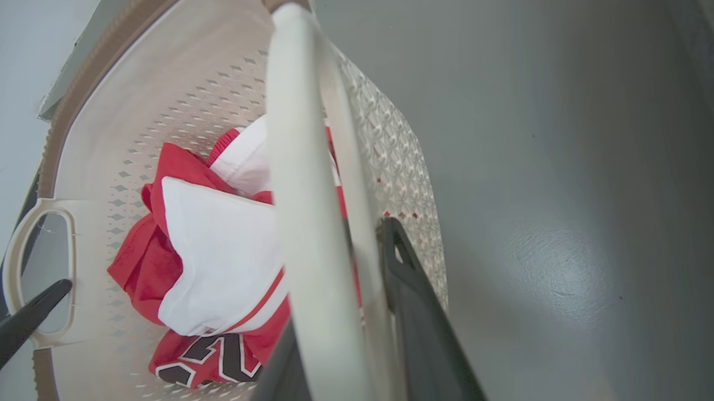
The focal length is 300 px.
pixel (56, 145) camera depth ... 19.2 centimetres.
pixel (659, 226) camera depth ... 14.9 centimetres.
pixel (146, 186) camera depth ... 24.1 centimetres.
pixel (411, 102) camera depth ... 22.8 centimetres.
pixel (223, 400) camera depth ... 20.4 centimetres.
